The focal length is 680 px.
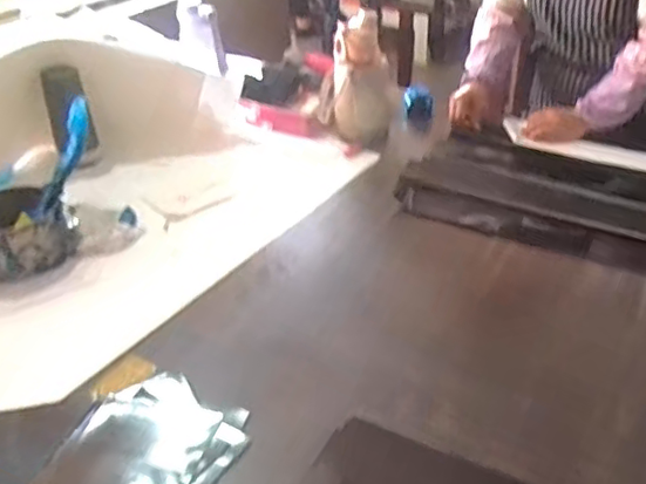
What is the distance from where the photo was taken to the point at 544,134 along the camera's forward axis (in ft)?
4.353

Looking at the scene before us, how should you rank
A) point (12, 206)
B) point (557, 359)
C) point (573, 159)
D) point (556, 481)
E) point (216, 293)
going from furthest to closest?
point (573, 159), point (12, 206), point (216, 293), point (557, 359), point (556, 481)

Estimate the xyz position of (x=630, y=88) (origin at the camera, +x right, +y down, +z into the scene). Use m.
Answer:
(0.593, -0.296, 1.255)

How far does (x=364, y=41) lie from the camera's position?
4.268ft

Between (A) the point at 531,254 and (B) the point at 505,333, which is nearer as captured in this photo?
(B) the point at 505,333

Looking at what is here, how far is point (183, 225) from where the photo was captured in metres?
1.190

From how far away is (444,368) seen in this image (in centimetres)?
85.4

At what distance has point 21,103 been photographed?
1404 mm

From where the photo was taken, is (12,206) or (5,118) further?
(5,118)

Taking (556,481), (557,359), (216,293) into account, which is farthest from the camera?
(216,293)

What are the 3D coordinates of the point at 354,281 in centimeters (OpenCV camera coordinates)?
(4.8, 5.8, 101.1)

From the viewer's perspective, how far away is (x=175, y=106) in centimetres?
140.9

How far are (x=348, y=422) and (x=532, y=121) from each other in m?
0.826

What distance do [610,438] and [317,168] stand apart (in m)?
0.728

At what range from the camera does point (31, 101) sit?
1417 millimetres

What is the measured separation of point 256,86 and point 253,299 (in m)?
0.663

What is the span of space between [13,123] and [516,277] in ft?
3.360

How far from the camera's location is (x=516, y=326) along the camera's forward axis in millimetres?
914

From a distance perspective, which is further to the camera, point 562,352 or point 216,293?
point 216,293

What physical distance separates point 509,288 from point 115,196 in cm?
68.4

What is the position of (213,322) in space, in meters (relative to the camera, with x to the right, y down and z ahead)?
(-0.146, 0.110, 0.963)

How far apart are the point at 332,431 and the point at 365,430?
0.139 ft

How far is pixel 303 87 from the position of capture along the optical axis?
1.574 meters
